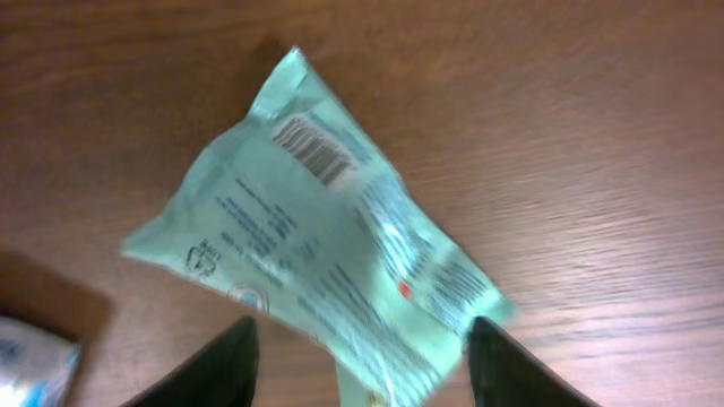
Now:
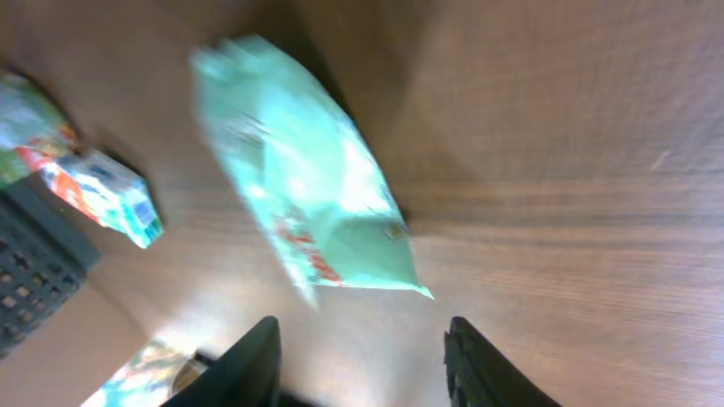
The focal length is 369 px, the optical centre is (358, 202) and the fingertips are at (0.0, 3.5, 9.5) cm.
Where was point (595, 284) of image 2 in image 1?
out of view
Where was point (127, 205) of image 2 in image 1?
[37, 402]
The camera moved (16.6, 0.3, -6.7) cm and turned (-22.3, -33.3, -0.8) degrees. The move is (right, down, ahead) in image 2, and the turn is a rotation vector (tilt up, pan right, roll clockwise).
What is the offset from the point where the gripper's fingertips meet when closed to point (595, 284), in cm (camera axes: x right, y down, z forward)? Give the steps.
Same point in image 1: out of view, so can't triangulate
Depth ≈ 12.9 cm
Right of the camera = (x - centre x) * depth / focal length = (595 - 358) * 12.9 / 369 = 8.3 cm
Down from the camera = (y - centre y) * depth / focal length = (284 - 202) * 12.9 / 369 = 2.9 cm
From the fingertips = (right, down, depth) - fingertips = (8.3, 2.9, 12.9) - (0.0, 3.5, 9.5) = (8.3, -0.6, 3.4) cm
Between the fingers? no
